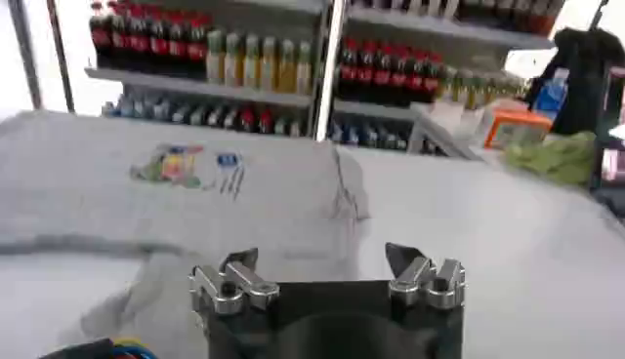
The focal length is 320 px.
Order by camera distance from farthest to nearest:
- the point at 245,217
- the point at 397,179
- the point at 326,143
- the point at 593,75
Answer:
the point at 593,75
the point at 326,143
the point at 397,179
the point at 245,217

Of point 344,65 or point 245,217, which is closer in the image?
point 245,217

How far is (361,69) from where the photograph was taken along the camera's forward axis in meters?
1.247

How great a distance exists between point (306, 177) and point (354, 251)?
0.153 meters

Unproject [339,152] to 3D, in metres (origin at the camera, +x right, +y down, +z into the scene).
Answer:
(0.038, -0.054, 0.531)

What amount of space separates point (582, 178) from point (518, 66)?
101.8 centimetres

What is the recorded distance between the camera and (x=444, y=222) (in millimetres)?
390

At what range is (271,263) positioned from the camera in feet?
0.944

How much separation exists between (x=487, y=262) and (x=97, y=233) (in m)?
0.380

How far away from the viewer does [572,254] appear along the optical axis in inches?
14.55

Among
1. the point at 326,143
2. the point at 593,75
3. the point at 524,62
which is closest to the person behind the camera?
the point at 326,143

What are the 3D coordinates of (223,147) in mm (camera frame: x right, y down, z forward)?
(-140, -57, 486)

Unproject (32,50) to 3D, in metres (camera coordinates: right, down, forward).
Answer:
(-1.579, -0.752, 1.783)

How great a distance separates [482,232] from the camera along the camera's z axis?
0.384 m

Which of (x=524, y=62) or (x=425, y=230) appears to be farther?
(x=524, y=62)

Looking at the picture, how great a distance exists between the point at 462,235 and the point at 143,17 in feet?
4.274

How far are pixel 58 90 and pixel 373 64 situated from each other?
1873 mm

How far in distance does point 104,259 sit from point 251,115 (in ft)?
3.816

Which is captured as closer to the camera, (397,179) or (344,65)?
(397,179)

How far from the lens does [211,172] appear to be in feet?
1.360

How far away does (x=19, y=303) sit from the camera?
0.219 m

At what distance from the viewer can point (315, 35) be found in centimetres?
125.2

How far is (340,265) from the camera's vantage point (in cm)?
29.8
